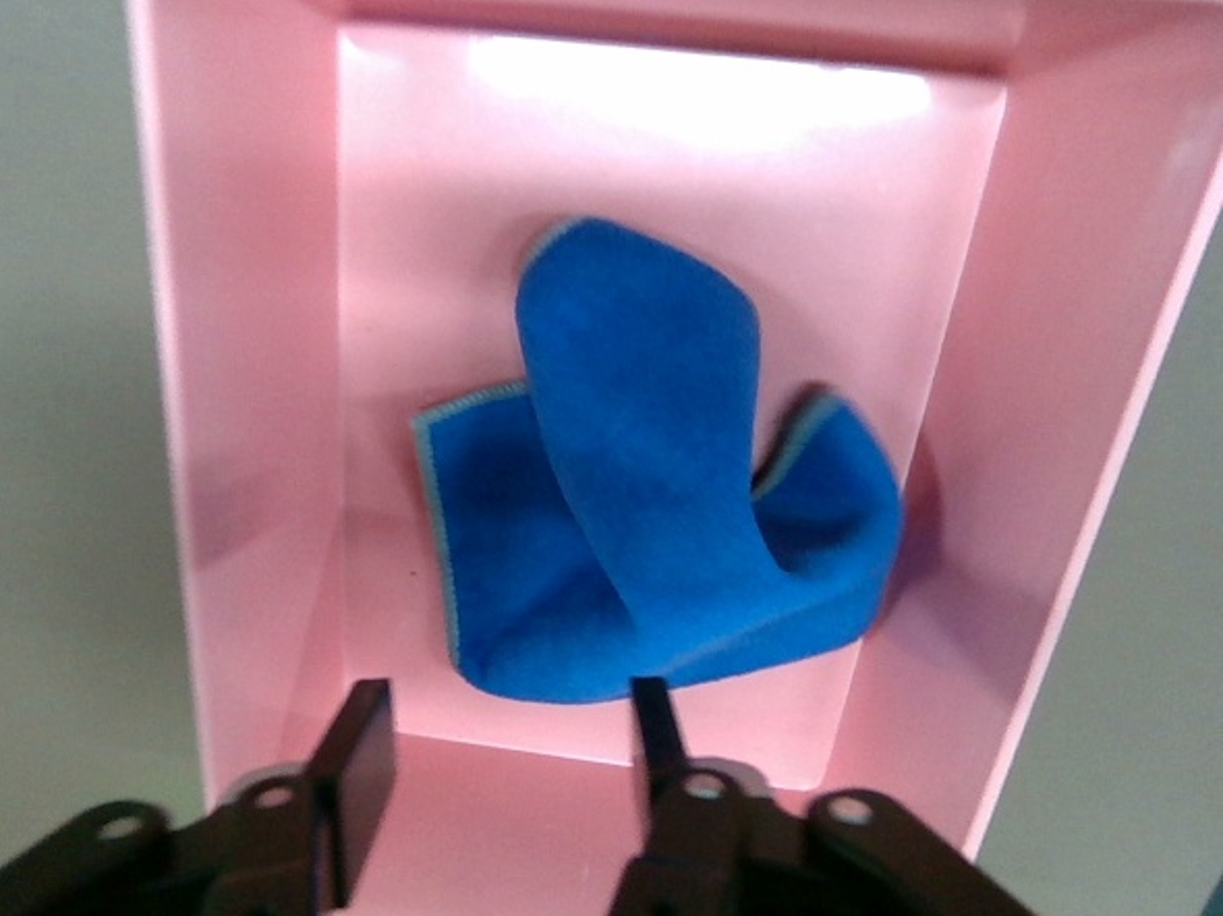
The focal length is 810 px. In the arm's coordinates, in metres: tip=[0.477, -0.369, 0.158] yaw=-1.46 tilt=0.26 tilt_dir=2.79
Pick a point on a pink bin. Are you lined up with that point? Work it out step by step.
Pink bin: pixel (948, 164)
Spot straight below the gripper: (567, 485)
Offset right in the picture ≈ 0.122 m
Offset up in the picture ≈ 0.101 m
Picture right, in the arm's axes = (cos(yaw), sin(yaw)) = (cos(-1.46), sin(-1.46)) = (0.111, -0.994)
Picture up, in the arm's axes = (-sin(yaw), cos(yaw)) = (0.994, 0.111)
Move = offset right × picture right + offset up × picture up = 0.122 × (0.111, -0.994) + 0.101 × (0.994, 0.111) = (0.114, -0.110) m
Goal = tip + move = (0.477, -0.369) + (0.114, -0.110) = (0.591, -0.479) m
Length of the move = √(0.114² + (-0.110)²) = 0.158 m
Lined up (within 0.02 m)? 0.158 ≥ 0.02, so no
